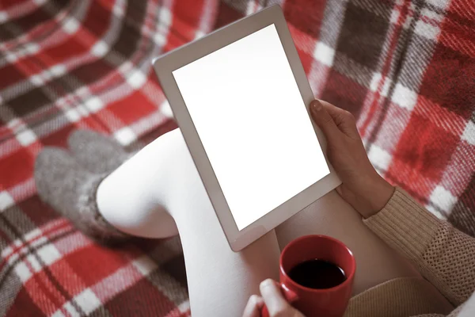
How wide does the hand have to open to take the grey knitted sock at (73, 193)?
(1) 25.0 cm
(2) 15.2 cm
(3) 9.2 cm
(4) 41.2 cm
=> 3
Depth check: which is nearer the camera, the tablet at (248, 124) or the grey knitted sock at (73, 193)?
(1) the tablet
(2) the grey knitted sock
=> 1
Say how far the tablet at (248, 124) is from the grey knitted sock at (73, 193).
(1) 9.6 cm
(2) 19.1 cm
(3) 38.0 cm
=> 3
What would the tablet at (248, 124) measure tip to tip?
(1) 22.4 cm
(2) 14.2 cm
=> 1
